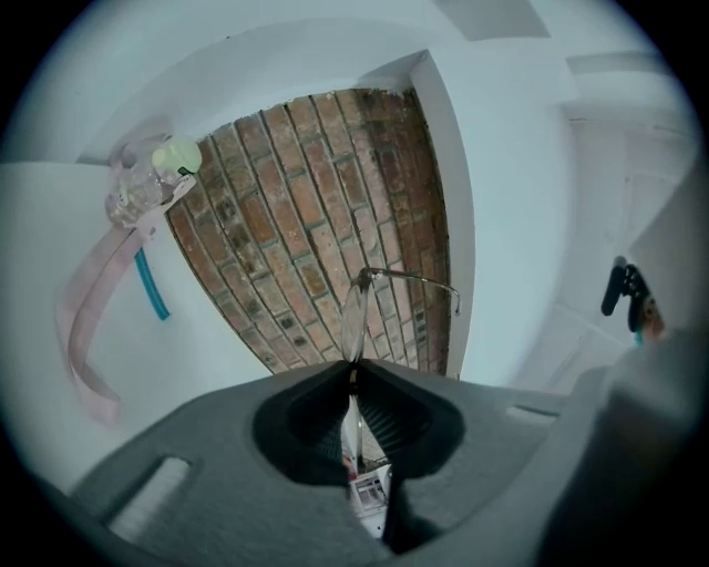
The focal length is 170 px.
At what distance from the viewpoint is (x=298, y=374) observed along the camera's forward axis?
75 mm

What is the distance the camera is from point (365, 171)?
1.195ft

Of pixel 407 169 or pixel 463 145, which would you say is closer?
pixel 463 145

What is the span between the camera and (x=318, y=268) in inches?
16.26

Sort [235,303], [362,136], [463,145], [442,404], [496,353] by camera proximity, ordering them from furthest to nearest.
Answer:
[496,353], [235,303], [362,136], [463,145], [442,404]

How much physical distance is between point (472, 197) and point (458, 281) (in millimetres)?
278

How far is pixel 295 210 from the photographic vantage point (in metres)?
0.35

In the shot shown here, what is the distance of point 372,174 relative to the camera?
37.2cm

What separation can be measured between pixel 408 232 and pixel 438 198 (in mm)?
148

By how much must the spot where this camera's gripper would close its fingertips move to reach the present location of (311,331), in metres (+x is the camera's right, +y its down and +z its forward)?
(-0.136, 0.097, 0.365)

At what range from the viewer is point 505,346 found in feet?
2.18

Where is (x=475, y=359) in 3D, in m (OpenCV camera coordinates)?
(0.543, 0.353, 0.616)

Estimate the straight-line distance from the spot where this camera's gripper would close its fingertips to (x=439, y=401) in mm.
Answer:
63

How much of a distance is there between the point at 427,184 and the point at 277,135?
1.335 ft

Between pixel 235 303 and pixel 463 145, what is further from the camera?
pixel 235 303

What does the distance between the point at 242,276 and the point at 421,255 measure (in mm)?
508

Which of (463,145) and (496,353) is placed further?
(496,353)

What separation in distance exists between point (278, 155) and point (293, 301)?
35.3 cm

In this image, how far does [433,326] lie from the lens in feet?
2.20

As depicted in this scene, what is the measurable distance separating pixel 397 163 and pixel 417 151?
0.08 metres

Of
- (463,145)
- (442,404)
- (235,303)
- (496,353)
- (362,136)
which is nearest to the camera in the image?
(442,404)

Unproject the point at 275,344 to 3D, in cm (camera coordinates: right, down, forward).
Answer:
(-23.7, 19.1, 45.2)

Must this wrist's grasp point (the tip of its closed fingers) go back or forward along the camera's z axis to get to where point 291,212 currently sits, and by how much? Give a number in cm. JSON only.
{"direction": "forward", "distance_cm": 23.7}

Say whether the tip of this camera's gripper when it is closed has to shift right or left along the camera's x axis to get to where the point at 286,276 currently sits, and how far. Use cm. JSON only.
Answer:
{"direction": "left", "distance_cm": 17.7}

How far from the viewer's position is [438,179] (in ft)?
1.40

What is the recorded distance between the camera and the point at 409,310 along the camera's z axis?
0.58 m

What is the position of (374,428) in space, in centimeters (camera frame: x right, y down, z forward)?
(1.2, 8.9, 8.2)
